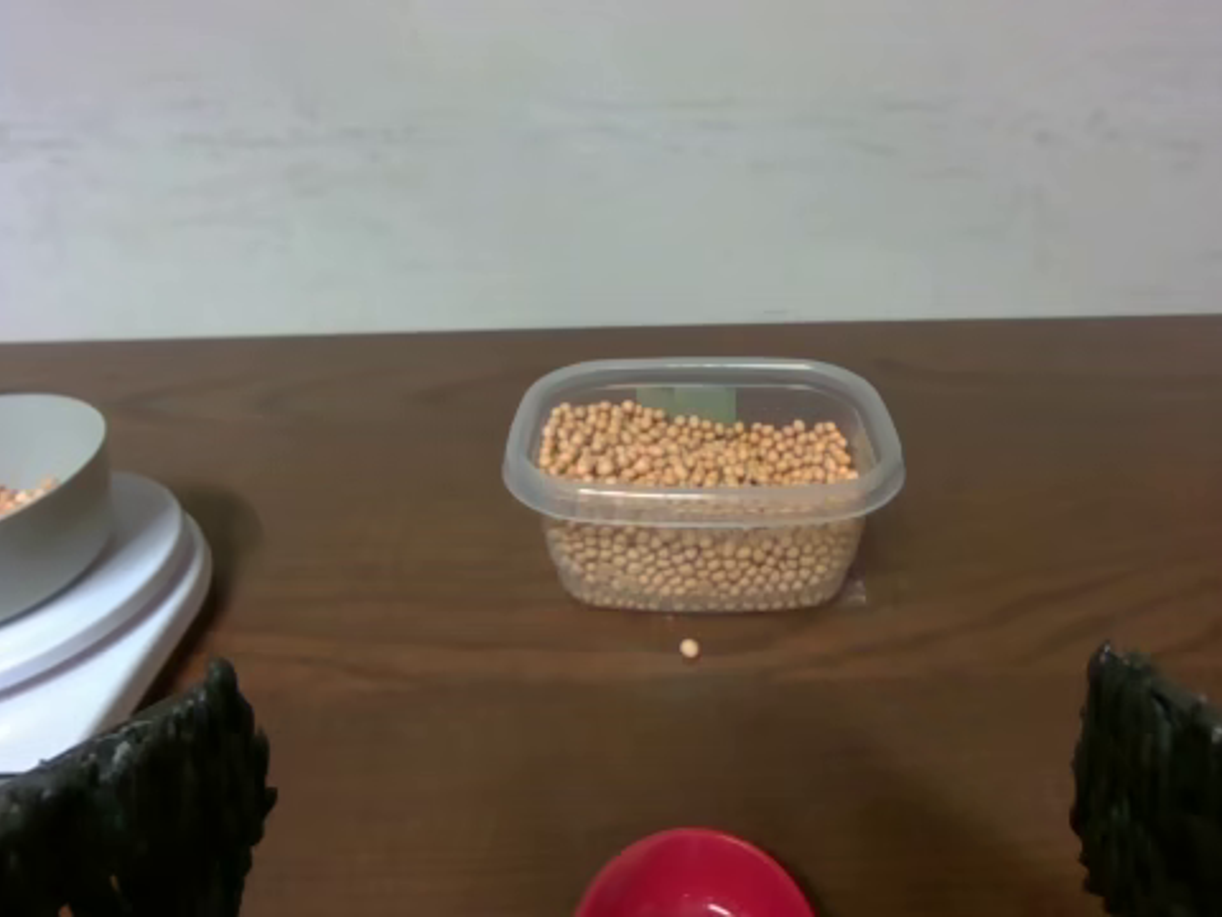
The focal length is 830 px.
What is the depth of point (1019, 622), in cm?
34.4
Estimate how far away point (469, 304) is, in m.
0.607
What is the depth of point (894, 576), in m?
0.372
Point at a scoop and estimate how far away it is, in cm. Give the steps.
Pixel: (693, 874)
Endpoints: (599, 872), (785, 872)
Span in the image = 785 − 599 = 186 px
Real span ≈ 4.9 cm
Distance from the camera = focal length × real span ÷ span in the image = 830 × 4.9 ÷ 186 = 21.9 cm
